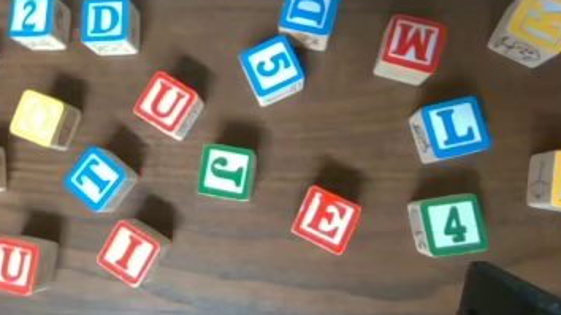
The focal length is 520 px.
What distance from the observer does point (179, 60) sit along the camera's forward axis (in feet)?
1.112

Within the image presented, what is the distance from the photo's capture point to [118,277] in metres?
0.325

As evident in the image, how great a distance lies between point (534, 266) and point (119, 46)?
0.922 ft

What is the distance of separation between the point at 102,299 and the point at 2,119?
14.5cm

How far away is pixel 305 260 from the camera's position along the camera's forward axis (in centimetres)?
32.5

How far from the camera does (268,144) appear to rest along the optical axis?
0.332m

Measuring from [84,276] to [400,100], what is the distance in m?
0.231

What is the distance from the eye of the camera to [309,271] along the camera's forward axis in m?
0.325

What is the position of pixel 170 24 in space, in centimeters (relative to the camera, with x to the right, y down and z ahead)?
(-7.5, -9.1, 34.1)

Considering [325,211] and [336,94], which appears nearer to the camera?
[325,211]

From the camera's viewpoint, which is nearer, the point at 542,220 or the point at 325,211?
the point at 325,211

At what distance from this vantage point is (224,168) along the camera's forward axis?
0.301 meters

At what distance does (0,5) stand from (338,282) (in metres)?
0.303

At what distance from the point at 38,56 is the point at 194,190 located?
0.149 meters

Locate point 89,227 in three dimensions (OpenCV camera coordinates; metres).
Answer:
(-0.127, 0.047, 0.329)

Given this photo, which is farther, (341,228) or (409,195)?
(409,195)

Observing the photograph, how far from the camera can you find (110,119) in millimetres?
335

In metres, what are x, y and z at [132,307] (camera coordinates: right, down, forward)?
(-0.095, 0.097, 0.324)

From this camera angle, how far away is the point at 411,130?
33.3 cm

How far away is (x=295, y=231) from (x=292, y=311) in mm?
57

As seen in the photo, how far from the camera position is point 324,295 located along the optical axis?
1.061 ft
